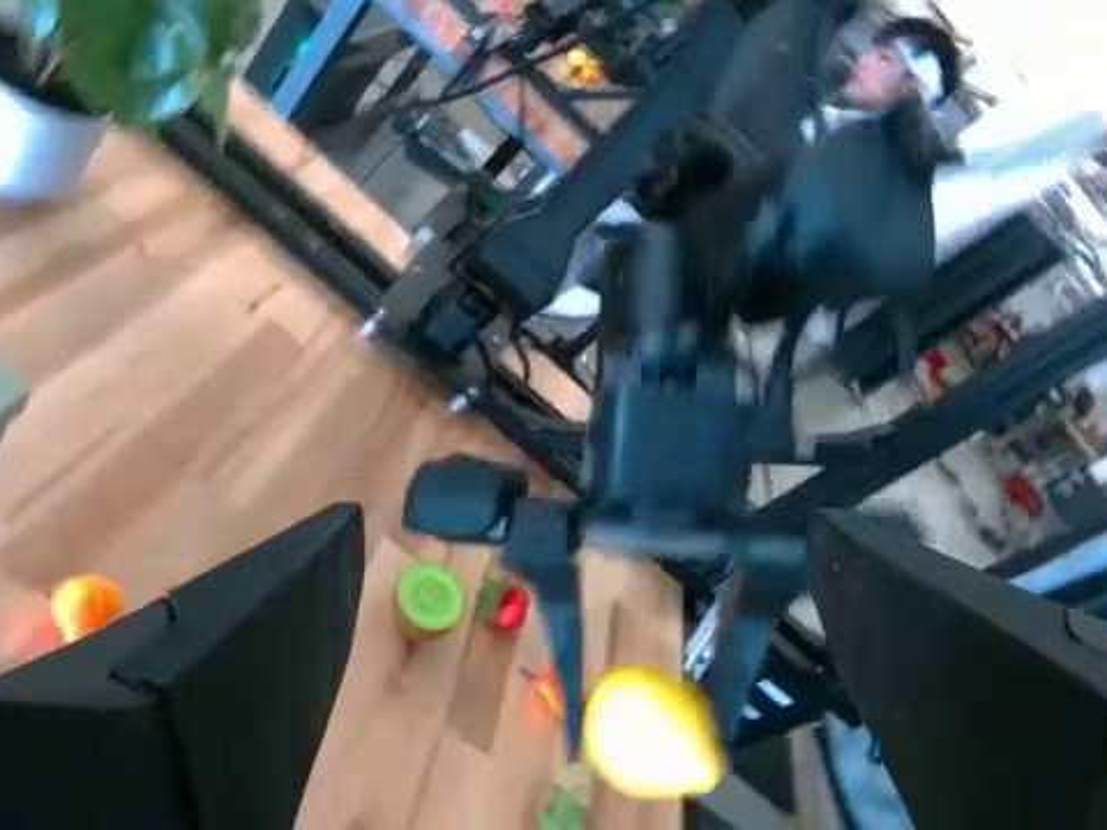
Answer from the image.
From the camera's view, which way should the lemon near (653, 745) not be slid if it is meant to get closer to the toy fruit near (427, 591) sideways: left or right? right
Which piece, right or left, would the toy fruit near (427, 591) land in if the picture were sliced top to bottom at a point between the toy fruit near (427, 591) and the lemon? left
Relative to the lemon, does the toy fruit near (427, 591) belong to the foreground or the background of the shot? the background
